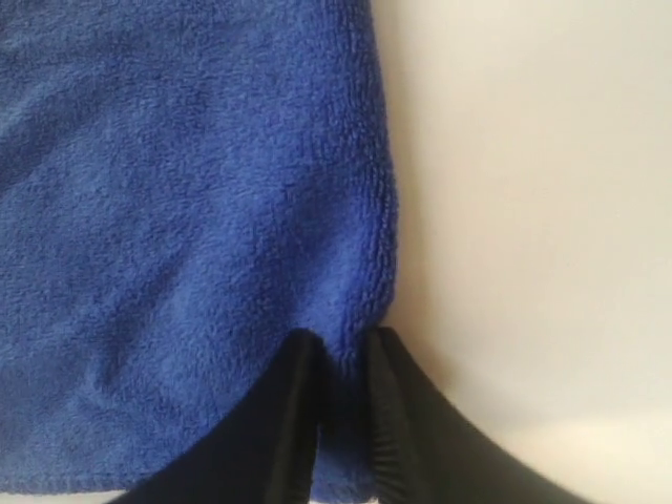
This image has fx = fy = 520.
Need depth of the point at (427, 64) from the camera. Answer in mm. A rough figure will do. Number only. 124
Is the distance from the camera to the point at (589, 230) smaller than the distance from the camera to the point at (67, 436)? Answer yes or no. Yes
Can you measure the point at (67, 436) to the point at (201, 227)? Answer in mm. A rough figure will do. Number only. 69
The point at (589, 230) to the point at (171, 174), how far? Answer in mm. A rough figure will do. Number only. 102
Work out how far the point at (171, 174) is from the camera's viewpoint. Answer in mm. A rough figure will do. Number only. 135
